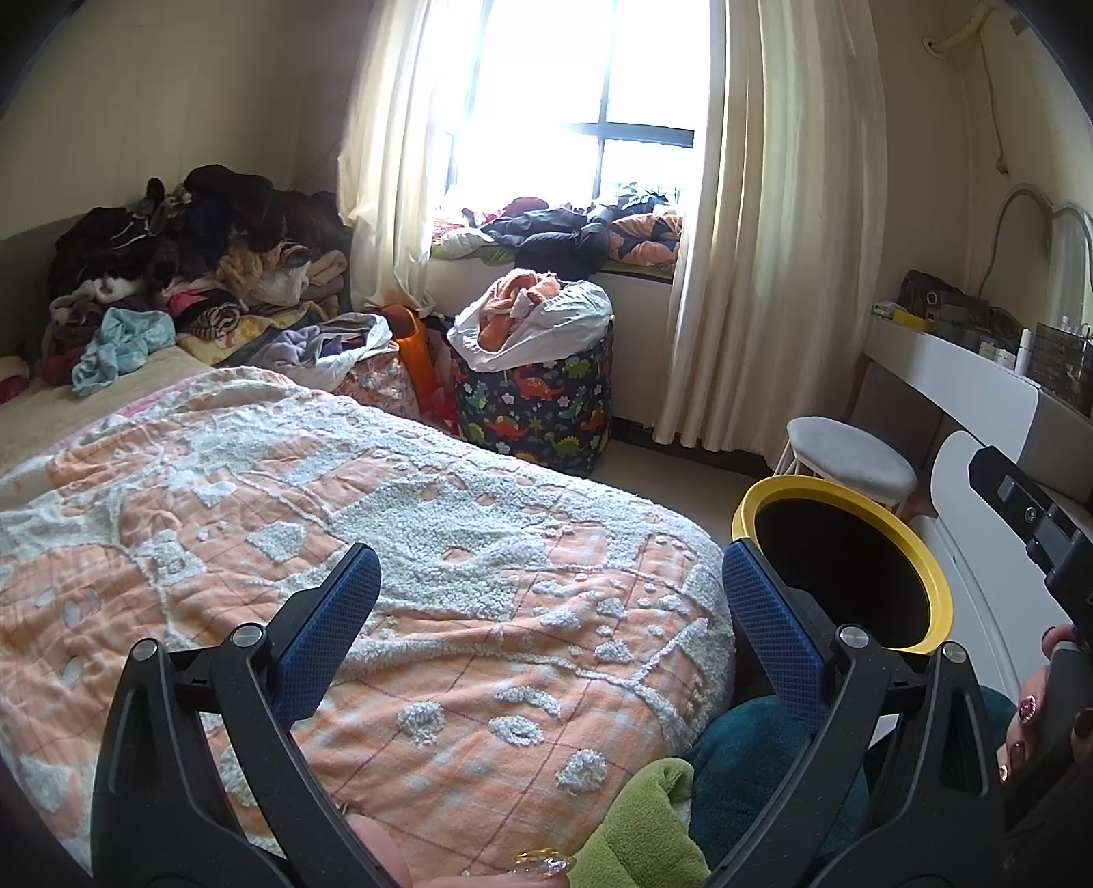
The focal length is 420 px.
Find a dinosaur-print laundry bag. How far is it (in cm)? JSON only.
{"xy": [548, 414], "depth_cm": 122.9}
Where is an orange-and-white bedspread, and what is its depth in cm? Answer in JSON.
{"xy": [544, 645], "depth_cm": 24.7}
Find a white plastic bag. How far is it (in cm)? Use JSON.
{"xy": [571, 322], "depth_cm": 113.1}
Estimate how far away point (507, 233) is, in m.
1.56
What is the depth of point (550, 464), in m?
1.32
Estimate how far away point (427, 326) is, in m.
1.75
